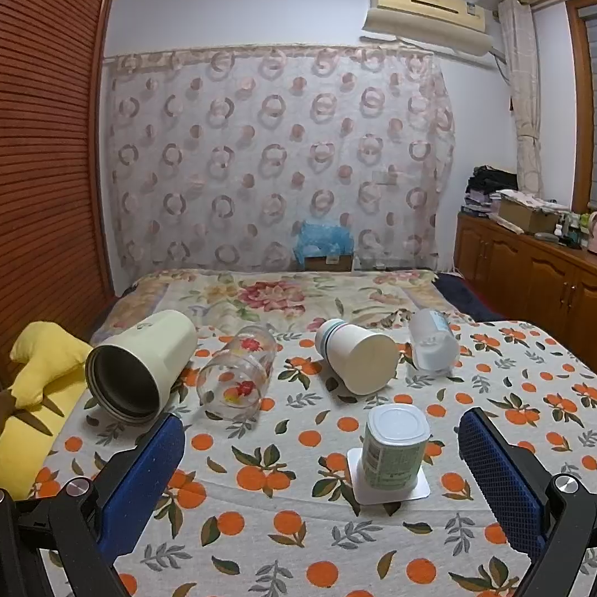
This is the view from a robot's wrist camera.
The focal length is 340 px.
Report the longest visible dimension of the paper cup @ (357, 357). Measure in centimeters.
I'd say 9.8 centimeters.

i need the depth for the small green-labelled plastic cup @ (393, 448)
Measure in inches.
Depth: 8.7 inches.

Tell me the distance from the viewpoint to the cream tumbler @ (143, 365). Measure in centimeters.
Somewhere near 27.2 centimeters.

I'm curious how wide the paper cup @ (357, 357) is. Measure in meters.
0.064 meters or so.

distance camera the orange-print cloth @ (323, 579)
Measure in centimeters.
Roughly 17.8 centimeters from the viewpoint.

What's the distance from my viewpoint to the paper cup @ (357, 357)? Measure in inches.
Approximately 13.5 inches.

